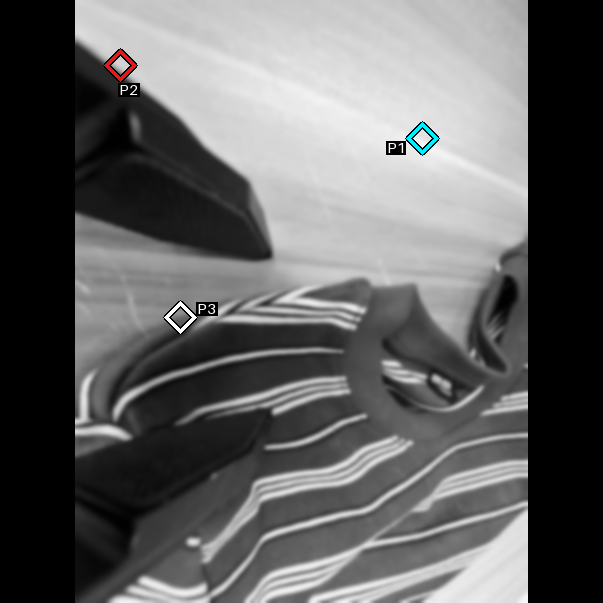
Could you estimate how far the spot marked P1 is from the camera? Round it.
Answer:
5 inches
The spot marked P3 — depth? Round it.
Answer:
4 inches
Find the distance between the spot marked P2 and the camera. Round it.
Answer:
3 inches
